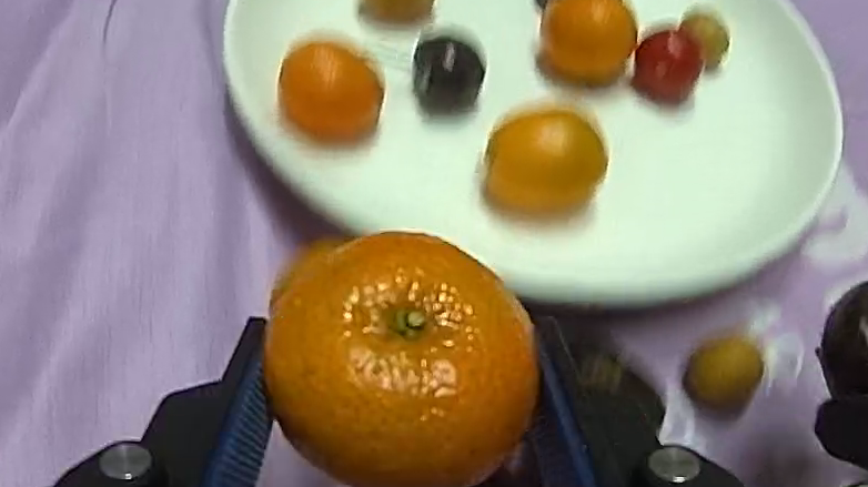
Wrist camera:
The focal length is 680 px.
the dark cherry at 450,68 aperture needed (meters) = 0.027
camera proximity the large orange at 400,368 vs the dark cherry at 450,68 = large orange
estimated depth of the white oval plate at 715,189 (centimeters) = 24.6
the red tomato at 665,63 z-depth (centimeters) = 26.3
